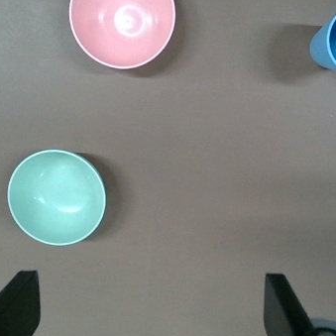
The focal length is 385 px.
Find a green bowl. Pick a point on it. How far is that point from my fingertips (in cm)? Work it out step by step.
Where the fingertips would meet: pixel (155, 282), depth ≈ 16.4 cm
Green bowl: pixel (55, 197), depth ≈ 57.1 cm
Ahead = object depth - fingertip depth = 57.1 - 16.4 = 40.7 cm
Right of the fingertips ≈ -17.5 cm
Down from the fingertips ≈ 2.3 cm
Straight-line distance = √(ahead² + right² + down²) = √(40.7² + (-17.5)² + 2.3²) = 44.4 cm
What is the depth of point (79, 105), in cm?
55.6
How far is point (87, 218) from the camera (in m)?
0.556
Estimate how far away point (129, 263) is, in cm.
58.9
